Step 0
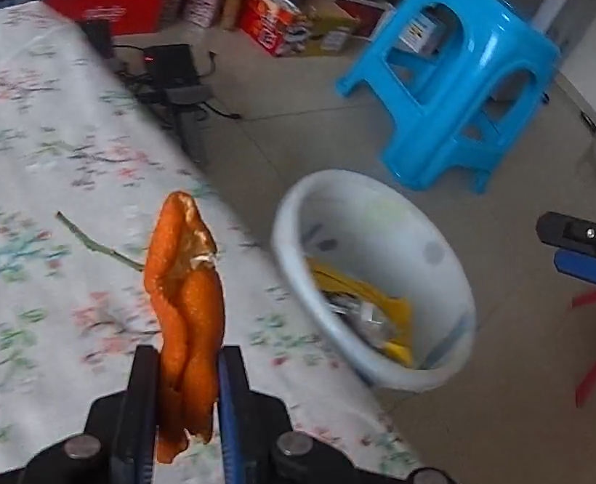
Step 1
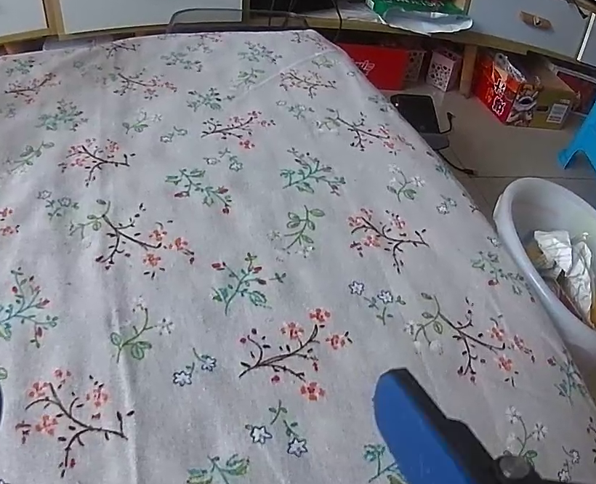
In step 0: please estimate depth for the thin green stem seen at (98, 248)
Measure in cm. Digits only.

22.2

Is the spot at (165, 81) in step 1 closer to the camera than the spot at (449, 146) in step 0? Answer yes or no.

yes

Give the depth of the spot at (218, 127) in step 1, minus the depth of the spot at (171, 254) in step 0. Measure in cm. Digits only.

22.5

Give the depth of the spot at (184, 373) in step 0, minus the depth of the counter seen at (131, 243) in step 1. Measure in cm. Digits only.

-15.5

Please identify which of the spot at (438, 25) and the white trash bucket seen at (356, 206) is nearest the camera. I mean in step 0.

white trash bucket seen at (356, 206)

